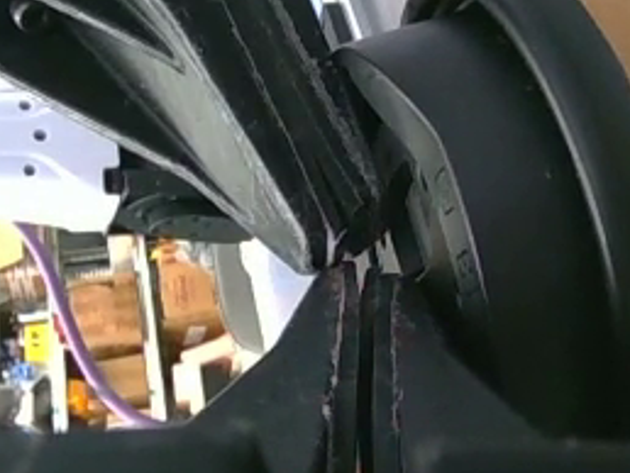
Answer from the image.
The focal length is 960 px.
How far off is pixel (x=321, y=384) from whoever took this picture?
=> Roughly 3.8 in from the viewpoint.
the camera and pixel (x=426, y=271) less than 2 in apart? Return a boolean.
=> false
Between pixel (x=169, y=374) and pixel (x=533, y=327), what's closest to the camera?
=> Closer: pixel (x=533, y=327)
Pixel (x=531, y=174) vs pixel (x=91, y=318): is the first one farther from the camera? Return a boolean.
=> false
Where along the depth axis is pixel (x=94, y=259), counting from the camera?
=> 159.2 in.
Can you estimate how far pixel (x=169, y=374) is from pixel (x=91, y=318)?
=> It's about 15.3 in.
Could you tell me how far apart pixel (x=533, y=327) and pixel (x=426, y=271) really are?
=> It's about 1.0 in.
